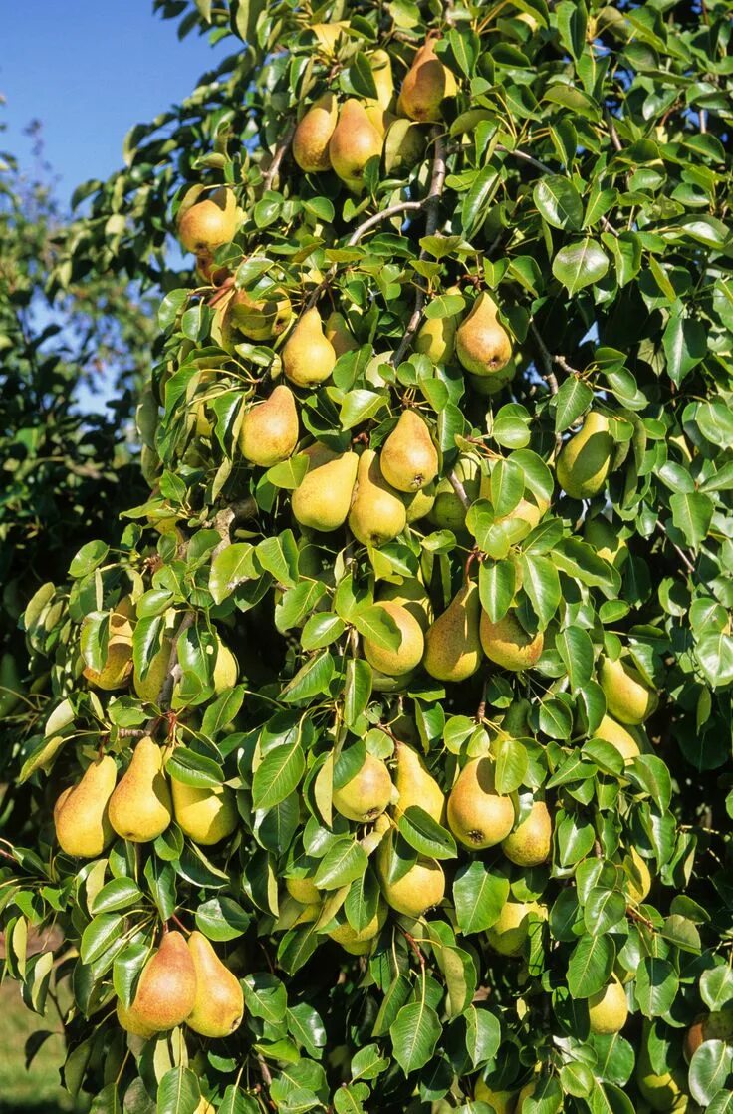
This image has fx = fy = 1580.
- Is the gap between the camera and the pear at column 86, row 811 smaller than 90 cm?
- no
